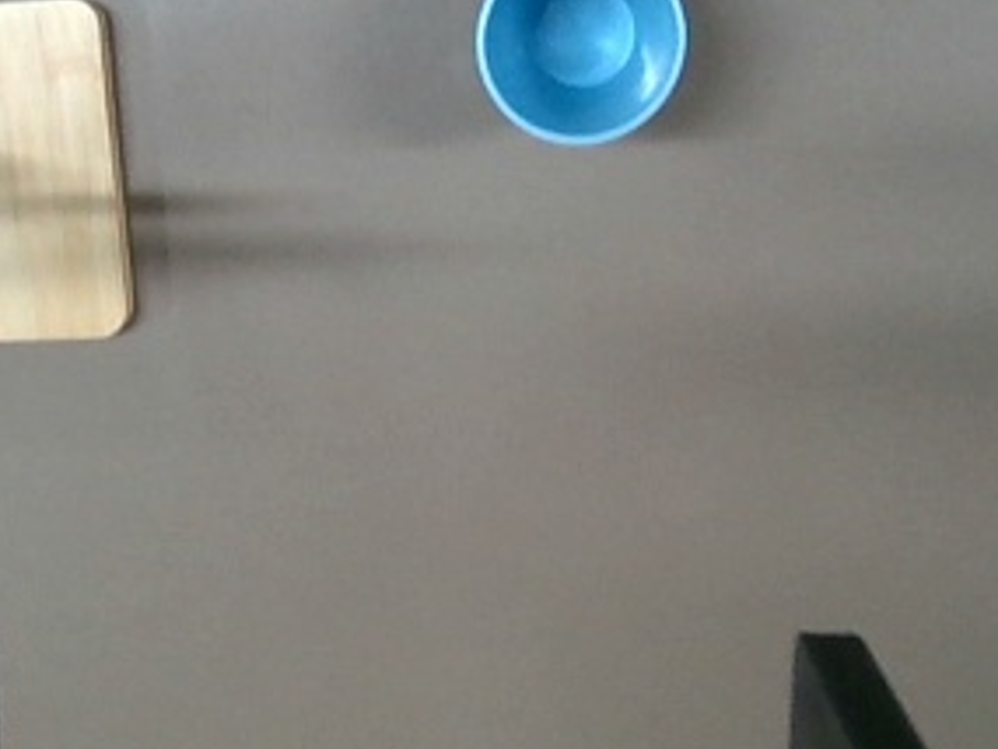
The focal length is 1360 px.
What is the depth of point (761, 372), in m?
0.636
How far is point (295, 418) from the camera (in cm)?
65.4
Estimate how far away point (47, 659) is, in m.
0.682
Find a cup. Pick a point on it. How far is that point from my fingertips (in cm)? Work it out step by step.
Where the fingertips would meet: pixel (395, 710), depth ~ 16.4 cm
Cup: pixel (583, 43), depth ~ 60.8 cm
Ahead = object depth - fingertip depth = 60.8 - 16.4 = 44.4 cm
Right of the fingertips ~ 5.6 cm
Down from the fingertips ~ -13.1 cm
Total distance = sqrt(ahead**2 + right**2 + down**2) = sqrt(44.4**2 + 5.6**2 + (-13.1)**2) = 46.6 cm
